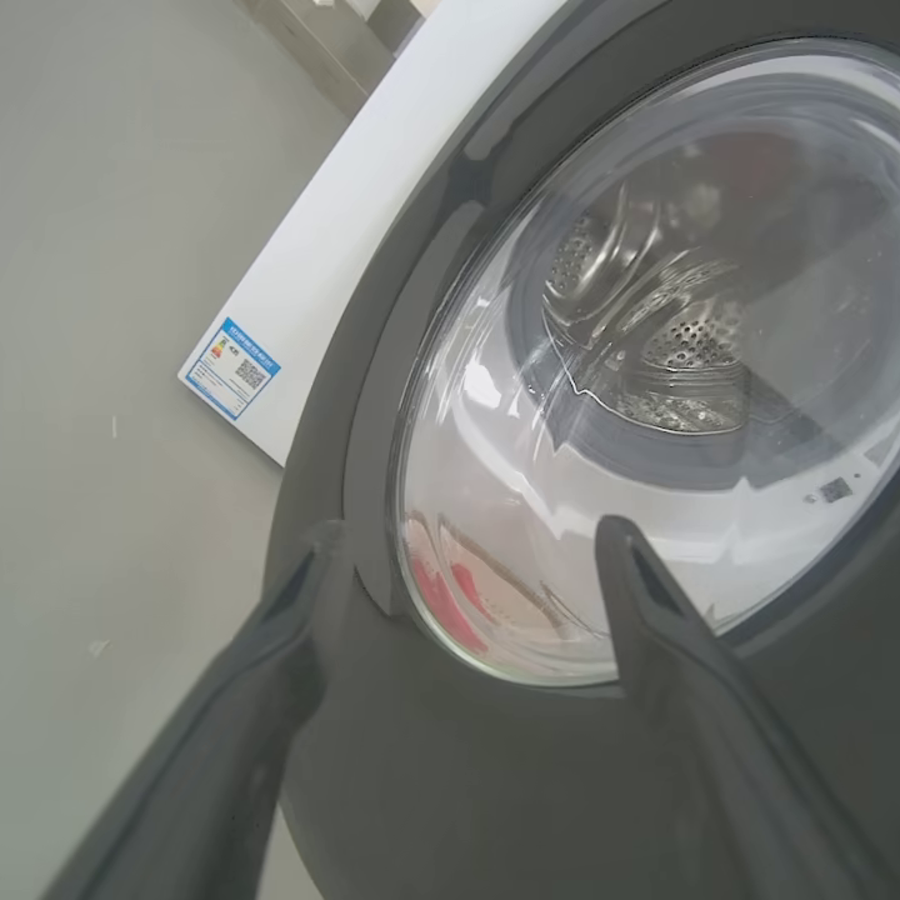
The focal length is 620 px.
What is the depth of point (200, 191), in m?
0.892
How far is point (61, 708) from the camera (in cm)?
49.1
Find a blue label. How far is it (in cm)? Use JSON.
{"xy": [230, 368], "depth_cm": 66.4}
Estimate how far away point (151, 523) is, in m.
0.617
